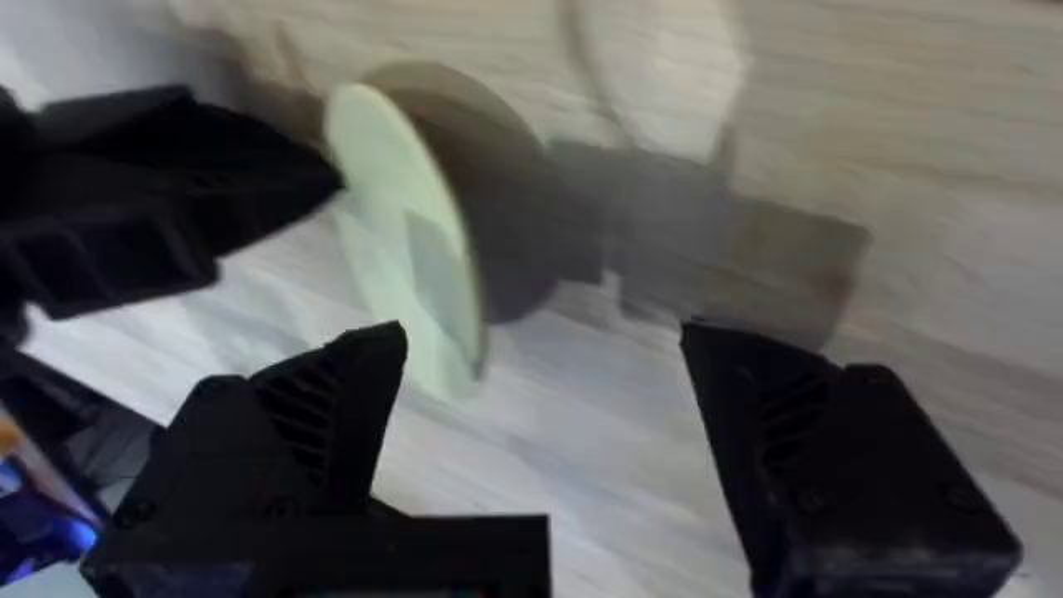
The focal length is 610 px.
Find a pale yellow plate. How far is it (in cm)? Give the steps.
Position in the image: (396, 213)
Edges: (353, 85), (458, 398)
Size in pixels = √((458 − 353)² + (398 − 85)²) = 330 px
Real size ≈ 11.4 cm
Distance from the camera = focal length × real size / size in pixels = 610 × 11.4 / 330 = 21.1 cm
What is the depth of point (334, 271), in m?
0.293
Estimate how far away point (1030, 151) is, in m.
0.141
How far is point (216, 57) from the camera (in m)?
0.240
